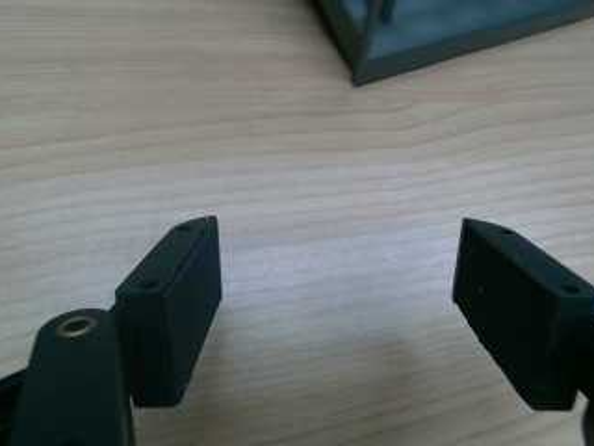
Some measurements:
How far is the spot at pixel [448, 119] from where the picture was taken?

About 16.9 centimetres.

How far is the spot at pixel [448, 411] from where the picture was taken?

About 11.4 centimetres.

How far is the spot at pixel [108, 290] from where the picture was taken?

About 12.0 centimetres.

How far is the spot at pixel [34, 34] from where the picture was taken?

About 16.7 centimetres.

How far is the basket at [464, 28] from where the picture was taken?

About 18.0 centimetres.

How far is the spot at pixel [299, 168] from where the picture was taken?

About 14.9 centimetres.

